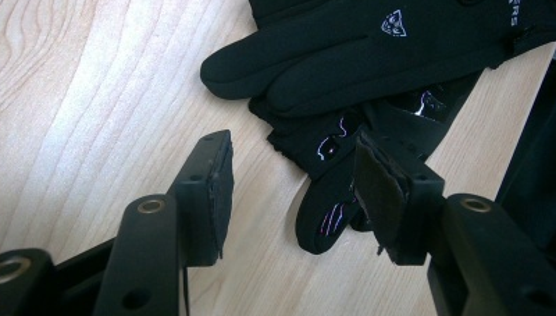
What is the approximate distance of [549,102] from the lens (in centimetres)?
21.9

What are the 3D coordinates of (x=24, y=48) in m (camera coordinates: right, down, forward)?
(-0.132, -0.057, 0.154)

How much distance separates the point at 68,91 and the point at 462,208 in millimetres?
180

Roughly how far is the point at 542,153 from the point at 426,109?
113mm

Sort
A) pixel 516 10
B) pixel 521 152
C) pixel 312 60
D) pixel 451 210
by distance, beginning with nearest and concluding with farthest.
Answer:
pixel 451 210, pixel 312 60, pixel 516 10, pixel 521 152

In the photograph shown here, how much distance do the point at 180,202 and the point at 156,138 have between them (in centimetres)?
9.2

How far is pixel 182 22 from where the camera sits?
0.169m

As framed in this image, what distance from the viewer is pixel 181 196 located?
7.9 cm

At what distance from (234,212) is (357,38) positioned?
111 millimetres

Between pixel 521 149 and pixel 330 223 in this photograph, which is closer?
pixel 330 223

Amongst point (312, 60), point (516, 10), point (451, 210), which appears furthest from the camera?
point (516, 10)

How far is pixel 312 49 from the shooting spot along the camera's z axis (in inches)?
6.08

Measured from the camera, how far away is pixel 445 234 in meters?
0.072

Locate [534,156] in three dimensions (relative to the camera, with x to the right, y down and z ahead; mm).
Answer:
(178, -1, 211)

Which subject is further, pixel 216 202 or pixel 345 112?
pixel 345 112

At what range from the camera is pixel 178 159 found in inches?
6.27

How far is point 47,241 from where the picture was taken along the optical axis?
144 mm

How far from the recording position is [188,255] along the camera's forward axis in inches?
3.19

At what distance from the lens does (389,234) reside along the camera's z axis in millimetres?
85

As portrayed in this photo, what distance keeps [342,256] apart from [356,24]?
0.124 meters

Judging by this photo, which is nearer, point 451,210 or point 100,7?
point 451,210

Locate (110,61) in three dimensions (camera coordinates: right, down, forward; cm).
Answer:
(-9.0, -5.2, 16.0)
